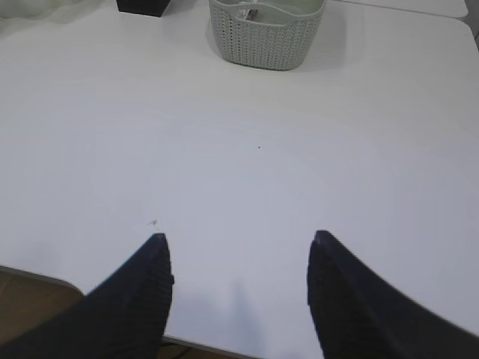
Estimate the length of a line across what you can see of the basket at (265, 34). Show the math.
Actual size: about 13.5 cm
Opposite edges: (213, 35), (314, 35)
Apparent size = 314 - 213 = 101 px
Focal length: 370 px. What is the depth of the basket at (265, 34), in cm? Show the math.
Depth = focal length * actual size / apparent size = 370 * 13.5 / 101 = 49.5 cm
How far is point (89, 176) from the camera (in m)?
0.395
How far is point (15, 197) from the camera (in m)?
0.375
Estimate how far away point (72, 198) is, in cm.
37.7
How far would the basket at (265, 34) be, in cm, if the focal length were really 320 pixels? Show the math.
Depth = focal length * actual size / apparent size = 320 * 13.5 / 101 = 42.8 cm
